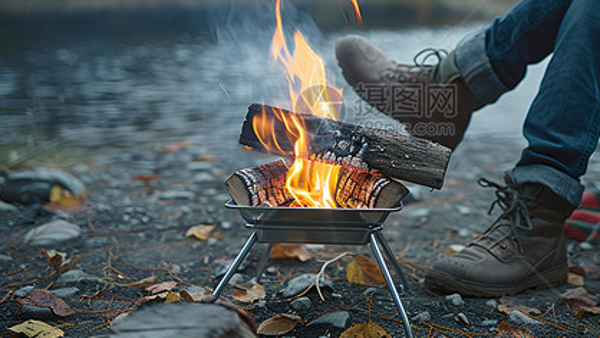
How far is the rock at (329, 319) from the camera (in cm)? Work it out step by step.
Endpoints: (310, 321), (348, 321)
Physical size ≈ 8.7 cm
Size in the image = 348 − 310 = 38 px
Focal length ≈ 560 px
Distance = focal length × physical size ÷ size in the image = 560 × 8.7 ÷ 38 = 128.2 cm
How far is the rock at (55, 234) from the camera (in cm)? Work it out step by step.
Endpoints: (23, 242), (79, 226)
Physical size ≈ 19.0 cm
Size in the image = √((79 − 23)² + (242 − 226)²) = 58 px
Distance = focal length × physical size ÷ size in the image = 560 × 19.0 ÷ 58 = 183.4 cm
